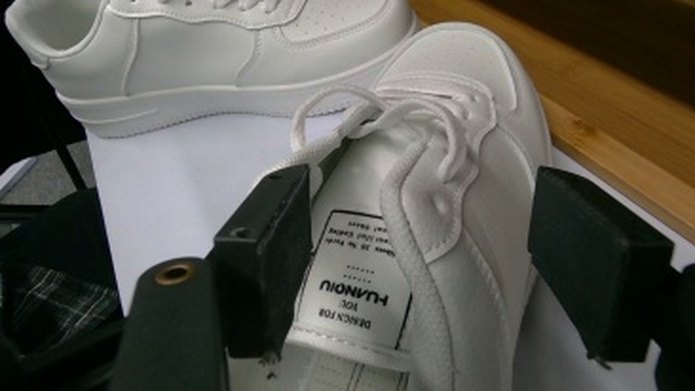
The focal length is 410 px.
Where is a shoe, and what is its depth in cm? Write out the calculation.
Location: (202, 40)
Edge pixels: (30, 56), (408, 7)
Size in pixels = sqrt((408 - 30)^2 + (56 - 7)^2) = 381 px
True size ≈ 25.1 cm
Depth = focal length * true size / size in pixels = 410 * 25.1 / 381 = 27.0 cm
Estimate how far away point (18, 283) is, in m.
0.29
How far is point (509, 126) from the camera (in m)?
0.18
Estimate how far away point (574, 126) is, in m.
0.24
